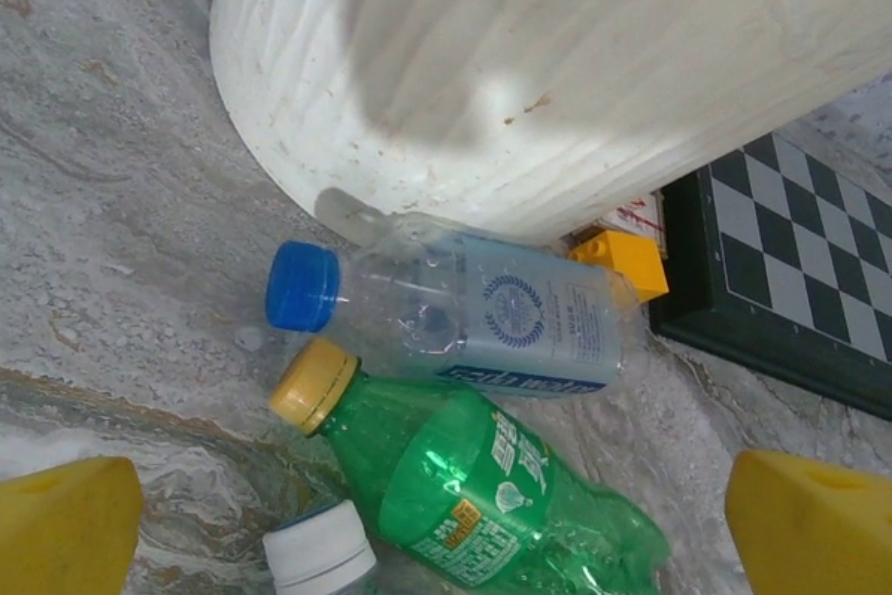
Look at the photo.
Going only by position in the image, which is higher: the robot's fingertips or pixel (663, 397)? Pixel (663, 397)
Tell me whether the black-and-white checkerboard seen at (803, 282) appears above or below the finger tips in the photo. Above
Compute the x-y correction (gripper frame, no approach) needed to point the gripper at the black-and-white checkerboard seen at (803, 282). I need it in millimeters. Right by 241 mm, then down by 97 mm
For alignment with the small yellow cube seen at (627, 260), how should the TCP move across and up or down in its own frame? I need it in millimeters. Right by 105 mm, then down by 58 mm
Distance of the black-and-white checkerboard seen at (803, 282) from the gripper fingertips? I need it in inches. Around 15 in
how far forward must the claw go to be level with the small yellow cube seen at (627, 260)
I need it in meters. Around 0.21 m
